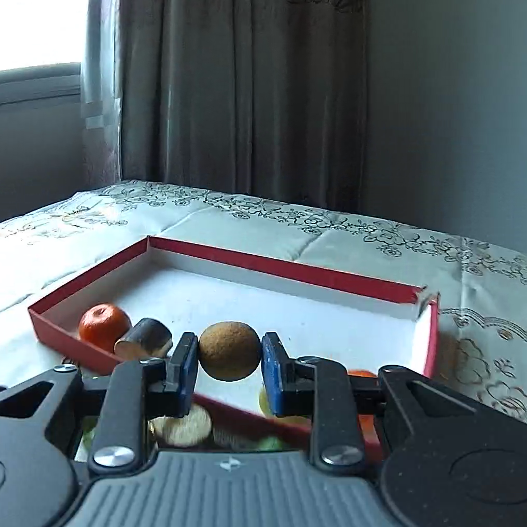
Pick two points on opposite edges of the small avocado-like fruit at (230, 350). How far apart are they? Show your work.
Actual size ≈ 2.0 cm
Edge pixels: (230, 321), (230, 380)
Size in the image = 380 - 321 = 59 px
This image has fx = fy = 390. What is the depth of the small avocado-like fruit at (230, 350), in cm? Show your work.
Distance = focal length × actual size / size in the image = 390 × 2.0 / 59 = 13.2 cm
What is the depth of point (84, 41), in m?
0.825
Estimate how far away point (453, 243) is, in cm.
53.3
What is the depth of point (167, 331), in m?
0.299
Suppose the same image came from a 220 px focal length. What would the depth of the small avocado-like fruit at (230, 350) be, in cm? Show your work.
Distance = focal length × actual size / size in the image = 220 × 2.0 / 59 = 7.5 cm
